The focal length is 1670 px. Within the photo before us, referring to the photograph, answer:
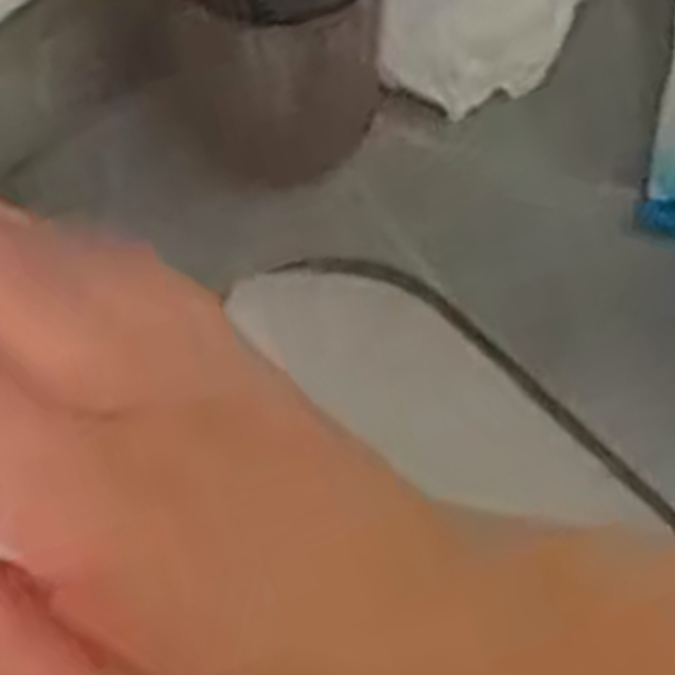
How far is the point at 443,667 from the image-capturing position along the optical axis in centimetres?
28.5

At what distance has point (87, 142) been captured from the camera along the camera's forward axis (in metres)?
0.546

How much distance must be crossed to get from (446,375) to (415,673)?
27.9 centimetres

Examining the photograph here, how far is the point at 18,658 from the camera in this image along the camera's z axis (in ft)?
0.918

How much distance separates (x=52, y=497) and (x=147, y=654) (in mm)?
30

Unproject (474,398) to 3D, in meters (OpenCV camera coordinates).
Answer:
(0.046, 0.021, 0.556)

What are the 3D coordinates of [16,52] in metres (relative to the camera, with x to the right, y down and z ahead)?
(-0.100, -0.088, 0.530)

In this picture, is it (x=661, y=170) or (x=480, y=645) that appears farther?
(x=661, y=170)

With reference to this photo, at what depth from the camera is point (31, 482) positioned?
0.265 m

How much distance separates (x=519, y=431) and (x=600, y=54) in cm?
13.5

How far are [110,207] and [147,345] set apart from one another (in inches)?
10.77

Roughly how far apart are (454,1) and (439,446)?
0.150 metres

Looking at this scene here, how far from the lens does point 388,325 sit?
56.1cm

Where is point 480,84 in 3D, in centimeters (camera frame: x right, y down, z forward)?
(4.8, -8.5, 56.7)

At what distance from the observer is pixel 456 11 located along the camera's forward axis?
0.569m

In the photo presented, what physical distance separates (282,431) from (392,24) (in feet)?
0.992

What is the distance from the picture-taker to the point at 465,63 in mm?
566

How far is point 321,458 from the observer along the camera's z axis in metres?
0.293

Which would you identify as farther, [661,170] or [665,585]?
[661,170]

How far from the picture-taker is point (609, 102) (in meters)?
0.580

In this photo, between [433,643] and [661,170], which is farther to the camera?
[661,170]
